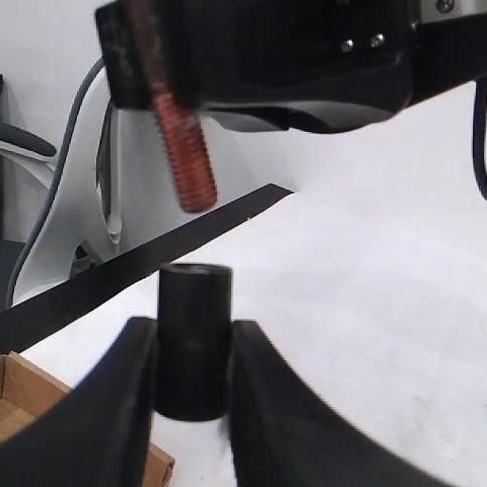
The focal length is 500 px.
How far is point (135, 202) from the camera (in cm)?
104.7
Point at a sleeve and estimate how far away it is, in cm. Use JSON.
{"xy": [194, 298], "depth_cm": 10.8}
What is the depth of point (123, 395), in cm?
8.2
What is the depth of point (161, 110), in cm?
10.0
